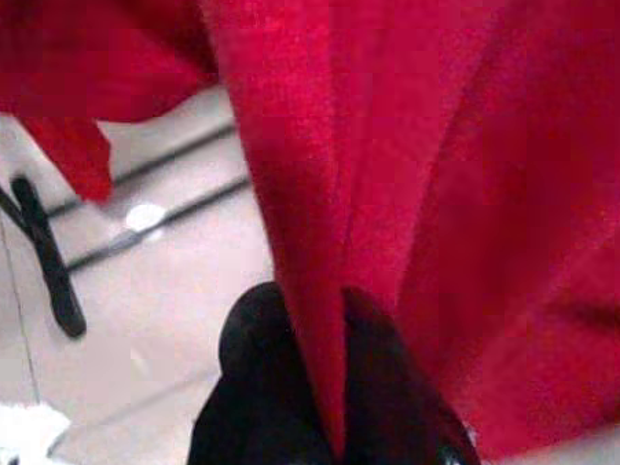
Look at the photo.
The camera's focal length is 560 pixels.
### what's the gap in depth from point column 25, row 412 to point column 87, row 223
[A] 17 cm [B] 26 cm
A

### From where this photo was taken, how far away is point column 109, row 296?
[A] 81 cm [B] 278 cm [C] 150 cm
A

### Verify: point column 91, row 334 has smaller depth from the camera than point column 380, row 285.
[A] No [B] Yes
A

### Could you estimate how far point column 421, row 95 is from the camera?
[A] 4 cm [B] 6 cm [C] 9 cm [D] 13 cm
C

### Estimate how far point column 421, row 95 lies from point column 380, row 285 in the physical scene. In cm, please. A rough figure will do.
3 cm

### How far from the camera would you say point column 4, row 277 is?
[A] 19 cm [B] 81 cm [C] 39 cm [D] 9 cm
B

